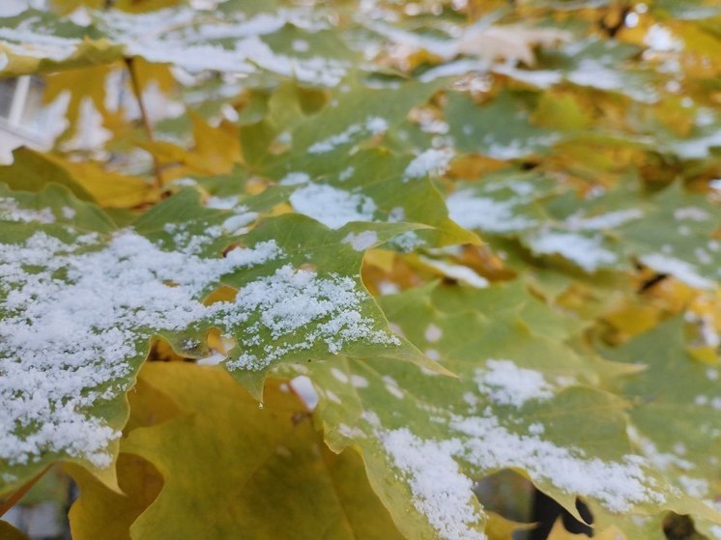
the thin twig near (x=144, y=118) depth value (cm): 29.0
